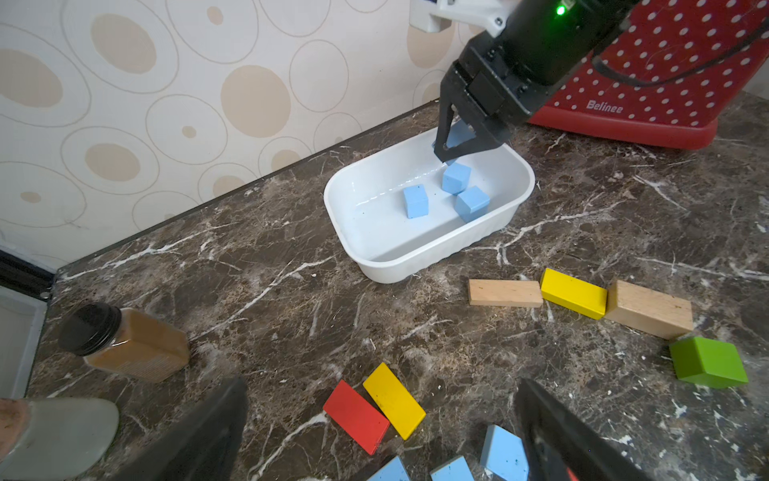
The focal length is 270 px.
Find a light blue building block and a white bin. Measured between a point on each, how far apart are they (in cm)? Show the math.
Light blue building block: at (471, 206), depth ≈ 34.5 cm
White bin: at (393, 244), depth ≈ 36.5 cm
Difference in the image plane ≈ 10.9 cm
Depth difference = 36.5 − 34.5 = 2.0 cm
Straight-line distance = √(difference in the image plane² + depth difference²) = √(10.9² + 2.0²) = 11.1 cm
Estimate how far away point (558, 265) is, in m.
0.323
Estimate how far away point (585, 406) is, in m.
0.246
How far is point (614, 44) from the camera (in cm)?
33.7
